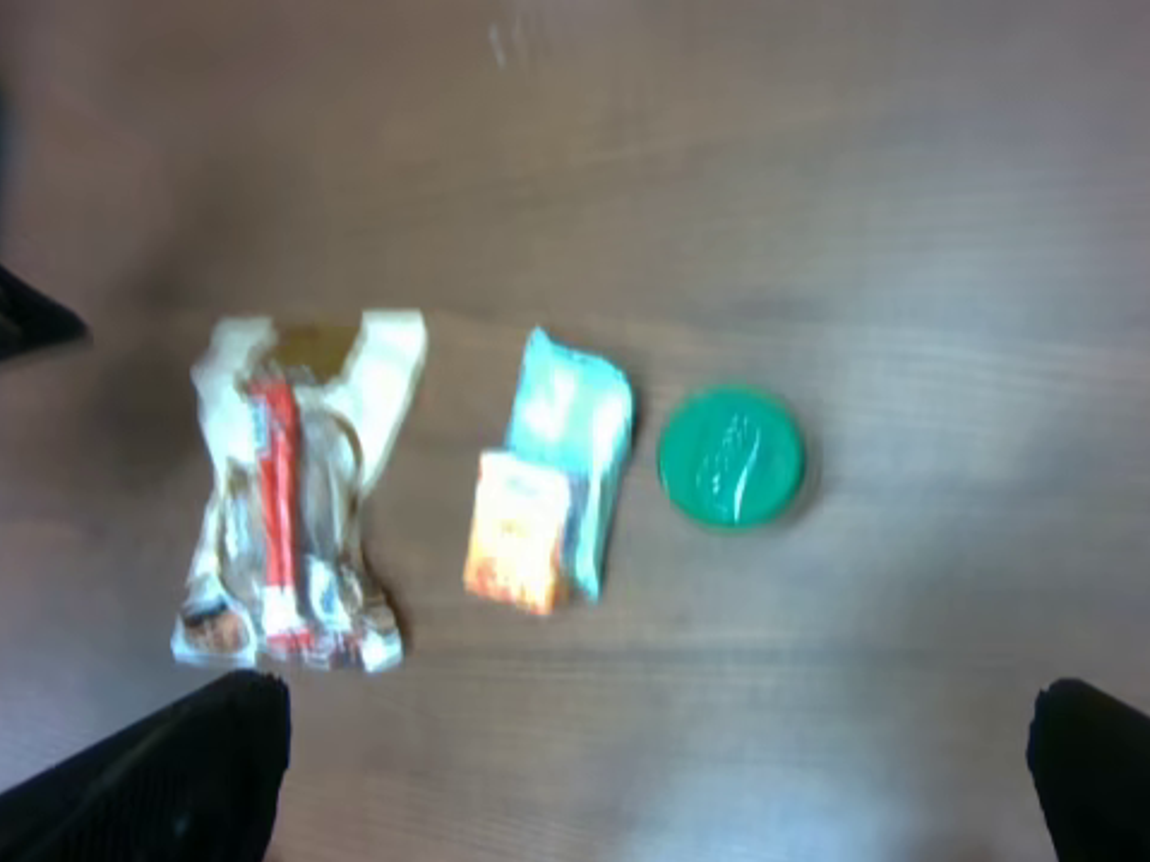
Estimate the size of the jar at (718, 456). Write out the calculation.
Physical span: about 6.4 cm
Edge pixels: (659, 456), (805, 456)
Apparent span = 805 - 659 = 146 px
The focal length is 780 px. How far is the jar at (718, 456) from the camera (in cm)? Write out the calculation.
Distance from the camera = focal length * physical span / apparent span = 780 * 6.4 / 146 = 34.2 cm
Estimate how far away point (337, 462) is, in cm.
48.9
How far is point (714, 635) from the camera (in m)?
0.419
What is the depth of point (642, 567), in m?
0.433
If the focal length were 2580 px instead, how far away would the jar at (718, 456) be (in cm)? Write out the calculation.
Distance from the camera = focal length * physical span / apparent span = 2580 * 6.4 / 146 = 113.1 cm
